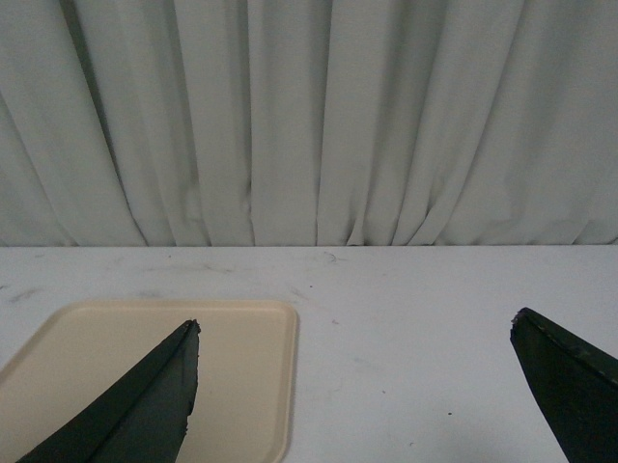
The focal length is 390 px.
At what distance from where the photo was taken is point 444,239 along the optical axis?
2.035 feet

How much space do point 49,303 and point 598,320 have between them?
0.711m

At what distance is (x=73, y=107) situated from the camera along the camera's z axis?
47.2 centimetres

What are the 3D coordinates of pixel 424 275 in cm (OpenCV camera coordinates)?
(16.8, 5.7, 56.2)

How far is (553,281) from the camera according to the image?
0.549 metres

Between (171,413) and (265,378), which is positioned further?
(265,378)

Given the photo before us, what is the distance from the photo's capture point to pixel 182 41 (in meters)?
0.427

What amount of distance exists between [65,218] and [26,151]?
11.0 cm

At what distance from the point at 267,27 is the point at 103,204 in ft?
1.145

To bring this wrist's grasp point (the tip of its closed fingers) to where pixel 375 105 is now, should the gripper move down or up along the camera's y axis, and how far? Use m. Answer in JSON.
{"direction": "up", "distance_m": 0.182}

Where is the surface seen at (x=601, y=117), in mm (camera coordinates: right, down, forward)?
(369, -151, 482)

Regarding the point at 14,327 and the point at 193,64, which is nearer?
the point at 193,64

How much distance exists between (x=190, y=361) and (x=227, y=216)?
19.75 inches

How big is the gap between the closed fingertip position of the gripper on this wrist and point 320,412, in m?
0.307

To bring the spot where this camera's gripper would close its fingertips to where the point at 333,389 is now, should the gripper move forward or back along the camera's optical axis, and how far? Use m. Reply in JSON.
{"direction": "forward", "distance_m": 0.293}

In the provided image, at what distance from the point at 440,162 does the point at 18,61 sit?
0.526 metres

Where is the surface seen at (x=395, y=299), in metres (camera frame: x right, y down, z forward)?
(0.115, 0.085, 0.517)

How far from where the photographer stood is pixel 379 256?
607mm

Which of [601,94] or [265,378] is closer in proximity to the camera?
[265,378]

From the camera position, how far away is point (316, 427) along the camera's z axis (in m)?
0.355

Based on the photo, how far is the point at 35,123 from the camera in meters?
0.477

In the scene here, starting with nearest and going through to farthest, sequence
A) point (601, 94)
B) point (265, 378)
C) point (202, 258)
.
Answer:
point (265, 378) < point (601, 94) < point (202, 258)

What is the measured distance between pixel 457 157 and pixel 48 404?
54.6 cm

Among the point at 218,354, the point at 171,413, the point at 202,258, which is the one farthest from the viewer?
the point at 202,258

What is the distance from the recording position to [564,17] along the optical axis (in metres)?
0.429

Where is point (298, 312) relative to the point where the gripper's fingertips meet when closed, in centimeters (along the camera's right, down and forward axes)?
(-2.2, 7.5, 39.5)

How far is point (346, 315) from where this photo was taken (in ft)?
1.605
